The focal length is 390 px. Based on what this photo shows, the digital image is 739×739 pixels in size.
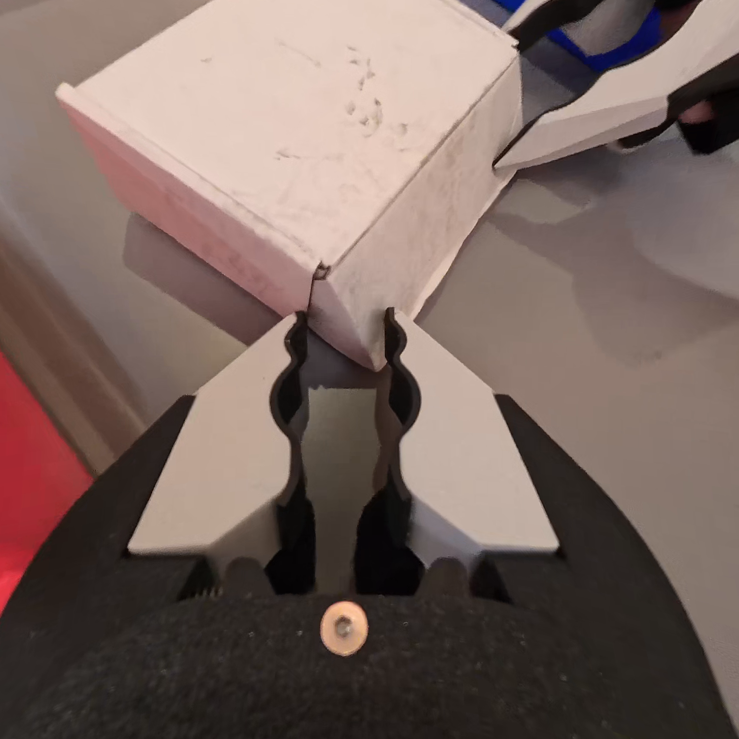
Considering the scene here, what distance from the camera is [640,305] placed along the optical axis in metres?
0.201

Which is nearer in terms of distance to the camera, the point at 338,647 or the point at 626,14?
the point at 338,647

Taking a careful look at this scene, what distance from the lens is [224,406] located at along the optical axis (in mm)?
90

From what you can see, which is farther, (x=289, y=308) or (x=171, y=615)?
(x=289, y=308)

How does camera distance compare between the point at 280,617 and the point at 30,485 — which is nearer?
the point at 280,617

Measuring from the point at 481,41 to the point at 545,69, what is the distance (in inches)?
4.99

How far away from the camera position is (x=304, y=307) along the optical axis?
5.50 inches

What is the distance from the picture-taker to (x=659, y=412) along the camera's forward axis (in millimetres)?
182

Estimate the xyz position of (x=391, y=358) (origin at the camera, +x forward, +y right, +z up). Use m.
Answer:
(0.127, 0.007, 0.004)

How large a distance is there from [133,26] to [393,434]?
0.273m

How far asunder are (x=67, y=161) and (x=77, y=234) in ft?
0.145

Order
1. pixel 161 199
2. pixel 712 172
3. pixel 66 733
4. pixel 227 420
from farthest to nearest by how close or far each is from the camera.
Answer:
1. pixel 712 172
2. pixel 161 199
3. pixel 227 420
4. pixel 66 733

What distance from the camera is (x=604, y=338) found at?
0.628 feet

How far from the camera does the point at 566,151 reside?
17.3cm

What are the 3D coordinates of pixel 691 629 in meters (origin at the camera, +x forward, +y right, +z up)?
(0.057, 0.044, -0.035)

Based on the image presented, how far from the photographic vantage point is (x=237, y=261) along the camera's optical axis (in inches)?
5.62

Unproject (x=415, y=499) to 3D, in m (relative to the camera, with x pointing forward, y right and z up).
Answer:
(0.072, 0.008, -0.023)

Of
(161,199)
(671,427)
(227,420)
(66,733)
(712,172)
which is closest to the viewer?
(66,733)

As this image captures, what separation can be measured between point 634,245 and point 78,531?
0.260m

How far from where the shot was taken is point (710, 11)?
0.137 metres

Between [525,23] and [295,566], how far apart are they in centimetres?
24.4

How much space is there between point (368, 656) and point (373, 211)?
11.8 centimetres

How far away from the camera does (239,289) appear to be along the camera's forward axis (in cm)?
17.0
